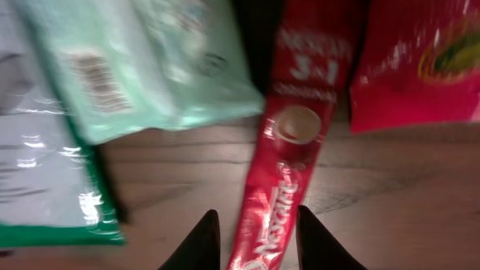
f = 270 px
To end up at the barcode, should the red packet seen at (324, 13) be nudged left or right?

Left.

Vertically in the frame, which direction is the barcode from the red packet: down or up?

Down.

